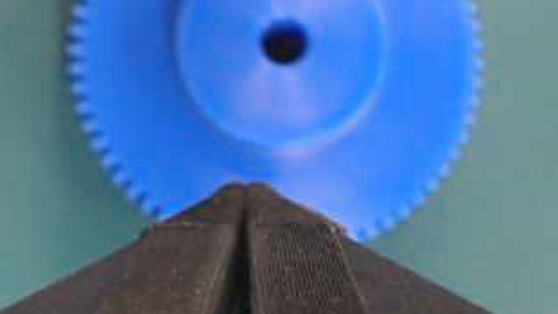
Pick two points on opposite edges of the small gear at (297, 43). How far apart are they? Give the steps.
Actual size ≈ 10.5 cm
Edges: (73, 20), (481, 63)
Size in pixels = √((481 - 73)² + (63 - 20)²) = 410 px
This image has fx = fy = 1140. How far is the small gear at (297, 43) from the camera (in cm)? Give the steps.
Distance from the camera = focal length · actual size / size in pixels = 1140 · 10.5 / 410 = 29.2 cm
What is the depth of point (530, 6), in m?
0.31
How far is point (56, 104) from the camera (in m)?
0.29
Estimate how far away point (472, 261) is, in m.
0.30
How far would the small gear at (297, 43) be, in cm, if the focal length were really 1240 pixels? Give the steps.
Distance from the camera = focal length · actual size / size in pixels = 1240 · 10.5 / 410 = 31.8 cm
